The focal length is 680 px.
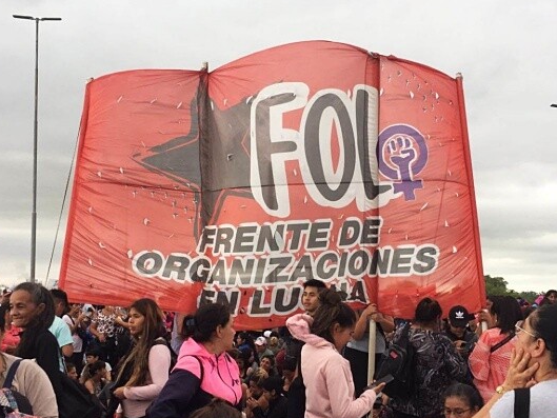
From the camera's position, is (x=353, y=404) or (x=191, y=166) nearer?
(x=353, y=404)

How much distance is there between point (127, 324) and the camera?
4.95 m

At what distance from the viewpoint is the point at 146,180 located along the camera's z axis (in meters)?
6.90

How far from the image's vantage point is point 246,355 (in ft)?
40.3

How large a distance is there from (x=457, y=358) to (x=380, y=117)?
2.80m

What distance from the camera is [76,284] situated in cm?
678

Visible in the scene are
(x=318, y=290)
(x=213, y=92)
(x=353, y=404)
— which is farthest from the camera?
(x=213, y=92)

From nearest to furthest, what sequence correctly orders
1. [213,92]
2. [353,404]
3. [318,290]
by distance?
[353,404], [318,290], [213,92]

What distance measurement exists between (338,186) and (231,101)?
1.42 meters

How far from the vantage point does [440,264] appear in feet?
21.9

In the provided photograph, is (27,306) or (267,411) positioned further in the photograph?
(267,411)

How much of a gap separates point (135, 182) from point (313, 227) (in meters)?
1.85

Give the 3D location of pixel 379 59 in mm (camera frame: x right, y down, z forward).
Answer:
(1039, -1534, 7047)

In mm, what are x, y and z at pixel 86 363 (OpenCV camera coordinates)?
(-2658, 2147, 9382)

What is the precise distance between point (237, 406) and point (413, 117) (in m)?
4.13

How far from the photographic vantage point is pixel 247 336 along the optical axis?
13.5 metres

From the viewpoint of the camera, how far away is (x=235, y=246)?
6716mm

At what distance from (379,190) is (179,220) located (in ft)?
6.68

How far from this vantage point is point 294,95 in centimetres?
687

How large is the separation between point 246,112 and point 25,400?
467 centimetres

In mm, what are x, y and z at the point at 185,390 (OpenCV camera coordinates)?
(-476, 930, 3461)

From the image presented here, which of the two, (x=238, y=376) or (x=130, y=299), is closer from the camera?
(x=238, y=376)

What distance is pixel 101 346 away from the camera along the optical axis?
39.0 feet
